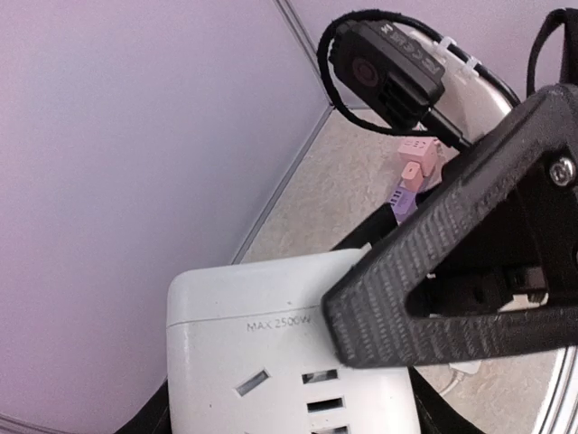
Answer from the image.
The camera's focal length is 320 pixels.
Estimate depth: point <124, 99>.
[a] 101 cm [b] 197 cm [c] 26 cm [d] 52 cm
d
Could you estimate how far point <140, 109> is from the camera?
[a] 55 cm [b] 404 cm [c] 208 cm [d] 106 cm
a
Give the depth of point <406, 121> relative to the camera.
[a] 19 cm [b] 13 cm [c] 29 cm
b
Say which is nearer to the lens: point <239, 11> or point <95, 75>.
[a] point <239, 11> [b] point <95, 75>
b
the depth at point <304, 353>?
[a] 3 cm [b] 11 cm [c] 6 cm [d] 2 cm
c
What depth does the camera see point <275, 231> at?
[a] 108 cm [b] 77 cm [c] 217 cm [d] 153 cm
b
